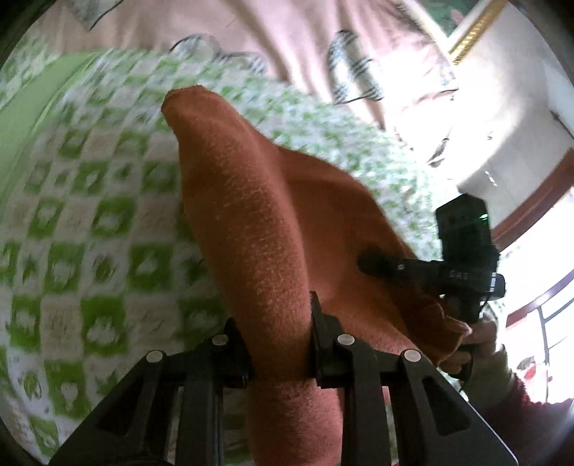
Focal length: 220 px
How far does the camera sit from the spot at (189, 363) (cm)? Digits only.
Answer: 6.5
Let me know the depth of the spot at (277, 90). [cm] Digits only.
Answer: 37.6
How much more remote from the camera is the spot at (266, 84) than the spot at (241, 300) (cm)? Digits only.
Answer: 28.1
